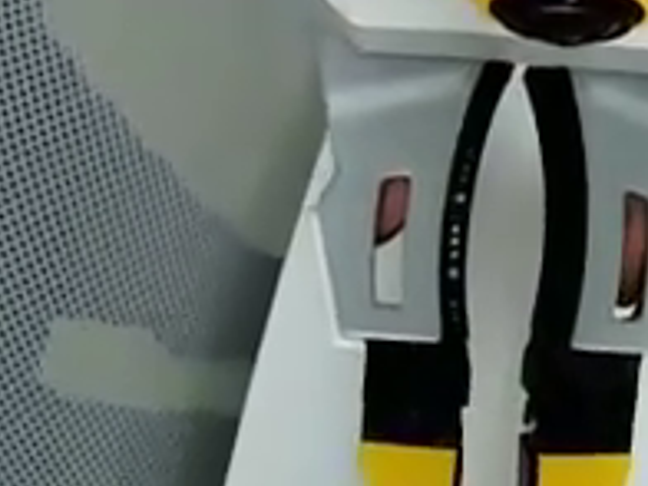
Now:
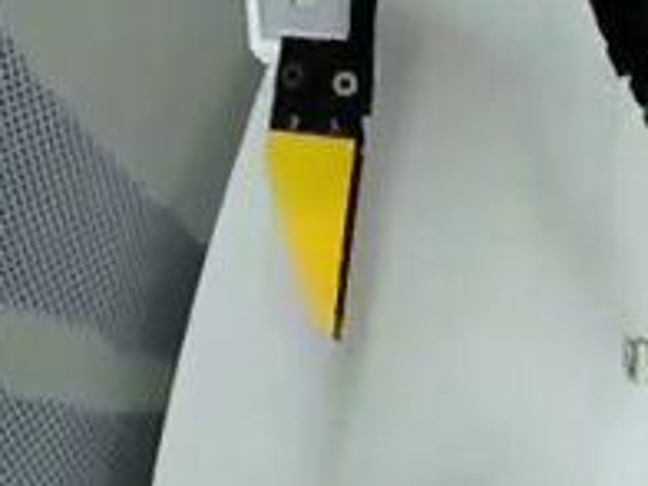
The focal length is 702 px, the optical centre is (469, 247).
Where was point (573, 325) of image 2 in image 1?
hidden
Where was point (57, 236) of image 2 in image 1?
[123, 260]
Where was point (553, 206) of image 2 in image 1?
hidden
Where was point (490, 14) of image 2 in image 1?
hidden
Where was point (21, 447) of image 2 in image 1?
[83, 460]
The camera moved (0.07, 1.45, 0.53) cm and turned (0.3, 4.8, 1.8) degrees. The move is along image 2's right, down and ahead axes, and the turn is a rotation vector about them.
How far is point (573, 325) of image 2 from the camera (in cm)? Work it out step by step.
Match in image 1: hidden, so can't triangulate
Depth ≈ 25.6 cm
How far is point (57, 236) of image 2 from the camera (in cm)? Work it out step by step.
Match in image 1: (123, 260)
Lens distortion: too large to triangulate
Depth ≈ 22.5 cm
